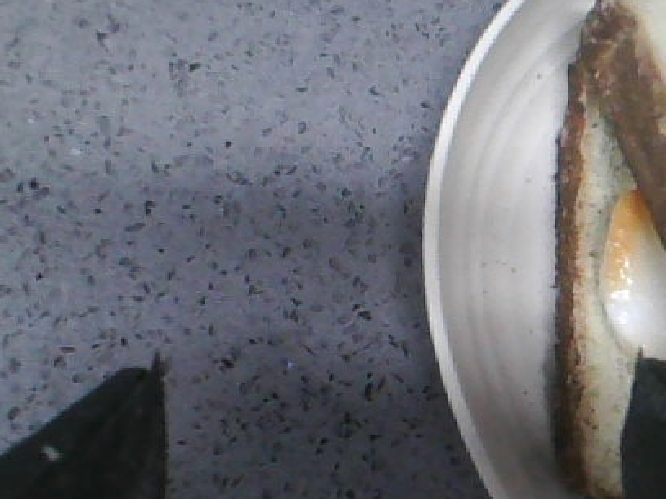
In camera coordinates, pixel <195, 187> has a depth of 0.192m.
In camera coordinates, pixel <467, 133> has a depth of 0.183m.
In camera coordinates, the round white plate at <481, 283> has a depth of 0.187m.
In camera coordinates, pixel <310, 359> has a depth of 0.186m.
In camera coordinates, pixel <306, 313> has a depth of 0.189m.
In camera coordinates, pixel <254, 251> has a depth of 0.190m.
